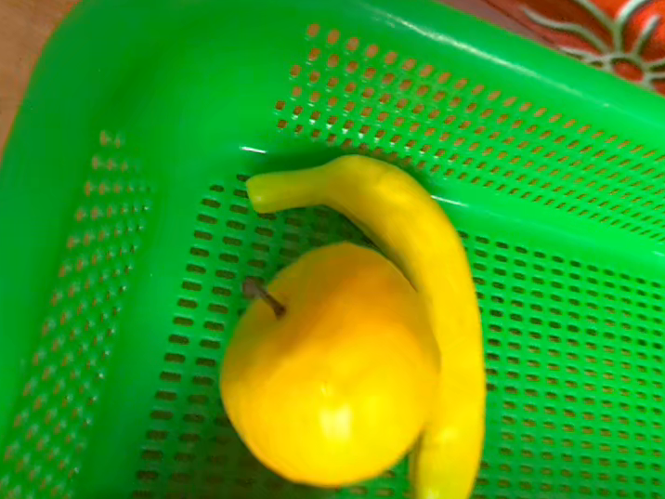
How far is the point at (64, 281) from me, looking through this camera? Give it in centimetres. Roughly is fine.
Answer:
Around 19 cm.
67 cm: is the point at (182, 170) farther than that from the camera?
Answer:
no
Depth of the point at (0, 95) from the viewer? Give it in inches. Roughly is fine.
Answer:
Approximately 11 in.
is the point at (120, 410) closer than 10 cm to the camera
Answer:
no
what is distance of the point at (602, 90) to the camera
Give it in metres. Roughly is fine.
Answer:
Looks like 0.23 m.
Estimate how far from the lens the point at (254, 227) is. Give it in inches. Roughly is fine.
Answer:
Somewhere near 11 in.
